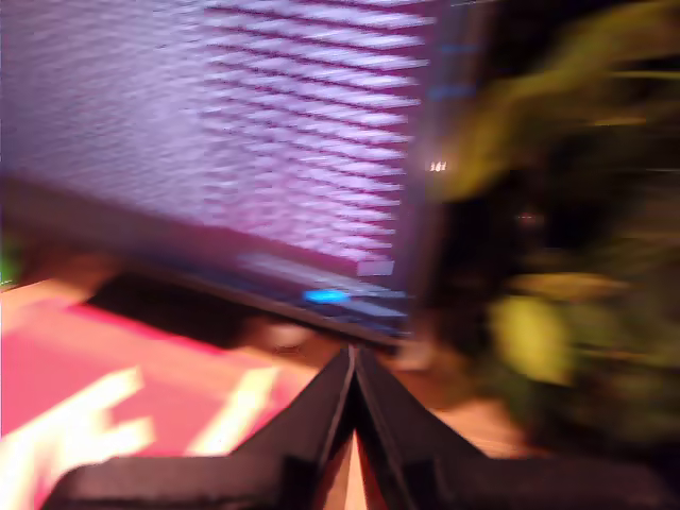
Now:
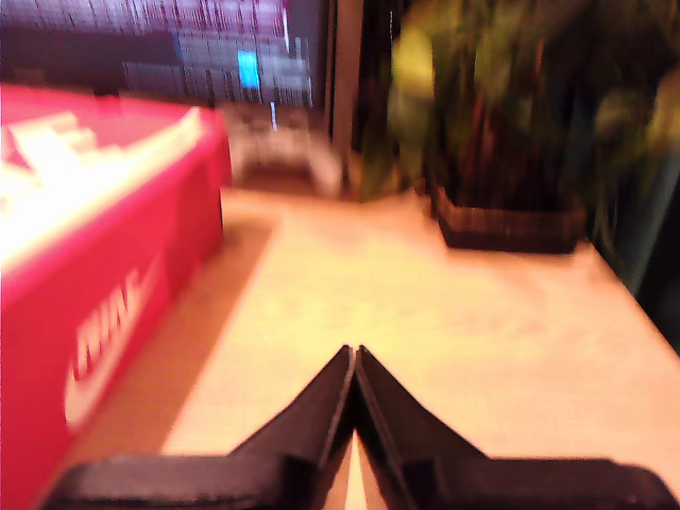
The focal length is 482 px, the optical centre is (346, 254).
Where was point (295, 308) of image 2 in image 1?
out of view
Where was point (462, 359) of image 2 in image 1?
out of view
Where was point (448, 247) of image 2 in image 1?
out of view
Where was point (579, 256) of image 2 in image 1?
out of view
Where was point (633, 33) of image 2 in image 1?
out of view
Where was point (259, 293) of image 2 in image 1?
out of view
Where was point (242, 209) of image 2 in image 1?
hidden
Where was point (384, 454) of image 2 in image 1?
on the gripper
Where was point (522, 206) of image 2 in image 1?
hidden
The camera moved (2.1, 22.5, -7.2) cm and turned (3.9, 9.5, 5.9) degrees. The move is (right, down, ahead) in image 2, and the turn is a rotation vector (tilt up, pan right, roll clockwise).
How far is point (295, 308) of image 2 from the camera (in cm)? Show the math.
In image 1: out of view, so can't triangulate
Depth ≈ 36.6 cm
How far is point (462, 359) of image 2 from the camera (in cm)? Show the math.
In image 1: out of view, so can't triangulate
Depth ≈ 32.7 cm
